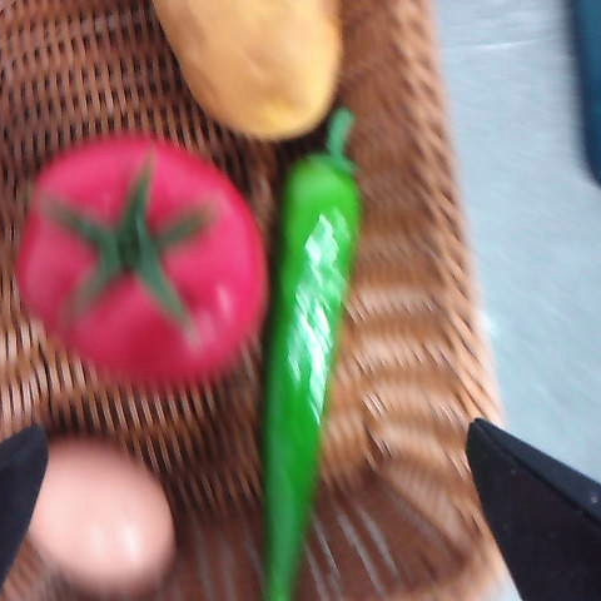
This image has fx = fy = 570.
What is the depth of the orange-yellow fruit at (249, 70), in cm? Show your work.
True size ~ 5.5 cm
Opposite edges: (182, 70), (338, 70)
Size in pixels = 338 - 182 = 156 px
Distance from the camera = focal length * true size / size in pixels = 570 * 5.5 / 156 = 20.1 cm
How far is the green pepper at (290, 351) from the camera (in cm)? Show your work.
True size ~ 2.7 cm
Opposite edges: (266, 349), (334, 357)
Size in pixels = sqrt((334 - 266)**2 + (357 - 349)**2) = 68 px
Distance from the camera = focal length * true size / size in pixels = 570 * 2.7 / 68 = 22.6 cm
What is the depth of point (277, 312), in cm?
21.7
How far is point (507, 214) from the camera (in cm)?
25.5
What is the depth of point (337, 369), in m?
0.245
